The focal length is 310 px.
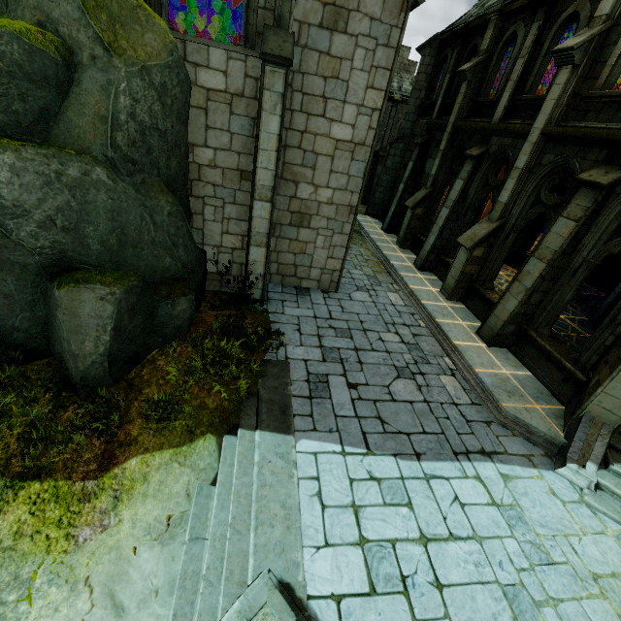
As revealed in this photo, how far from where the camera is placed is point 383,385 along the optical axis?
23.7 ft

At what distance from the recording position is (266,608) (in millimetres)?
3352

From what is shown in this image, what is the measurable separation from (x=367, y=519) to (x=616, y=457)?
5351mm

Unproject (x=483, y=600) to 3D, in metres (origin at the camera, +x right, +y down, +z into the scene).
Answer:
(2.28, 3.82, 4.09)

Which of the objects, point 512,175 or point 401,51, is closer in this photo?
point 512,175

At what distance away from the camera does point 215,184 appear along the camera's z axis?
26.3 feet

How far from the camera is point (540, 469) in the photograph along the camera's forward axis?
6.03 meters

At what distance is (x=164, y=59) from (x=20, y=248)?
12.8ft

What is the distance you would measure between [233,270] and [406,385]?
5.70 metres

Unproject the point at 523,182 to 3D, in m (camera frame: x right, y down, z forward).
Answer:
(6.25, -3.74, 9.11)

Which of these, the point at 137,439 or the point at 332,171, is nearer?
the point at 137,439

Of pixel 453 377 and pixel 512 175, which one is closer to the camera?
pixel 453 377

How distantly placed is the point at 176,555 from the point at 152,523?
60cm

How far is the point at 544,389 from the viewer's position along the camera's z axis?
772 cm

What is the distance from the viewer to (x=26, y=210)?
4.59m

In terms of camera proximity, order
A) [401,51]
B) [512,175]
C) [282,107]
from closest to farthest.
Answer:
[282,107]
[512,175]
[401,51]

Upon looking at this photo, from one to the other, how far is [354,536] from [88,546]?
12.2ft

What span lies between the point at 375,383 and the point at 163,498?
15.2ft

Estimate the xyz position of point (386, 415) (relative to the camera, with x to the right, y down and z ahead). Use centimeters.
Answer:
(158, 219, 646)

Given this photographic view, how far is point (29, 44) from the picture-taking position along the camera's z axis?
427cm

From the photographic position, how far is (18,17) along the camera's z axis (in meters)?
4.72

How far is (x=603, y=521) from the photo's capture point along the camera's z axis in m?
5.34

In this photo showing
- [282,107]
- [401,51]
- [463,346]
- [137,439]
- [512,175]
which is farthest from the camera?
[401,51]
